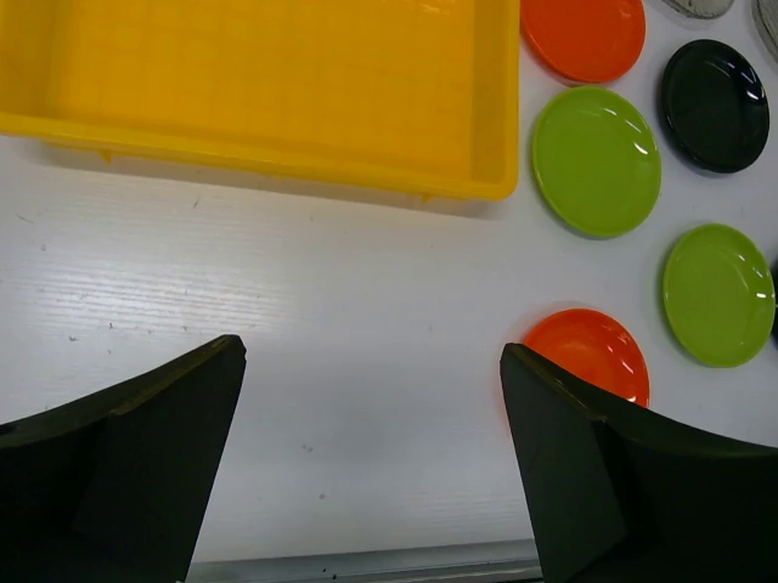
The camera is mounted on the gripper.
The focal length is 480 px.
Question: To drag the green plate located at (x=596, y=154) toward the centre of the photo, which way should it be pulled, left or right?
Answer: left

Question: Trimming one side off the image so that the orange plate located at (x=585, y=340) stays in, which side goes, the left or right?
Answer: left

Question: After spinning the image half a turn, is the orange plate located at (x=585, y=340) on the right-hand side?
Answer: no

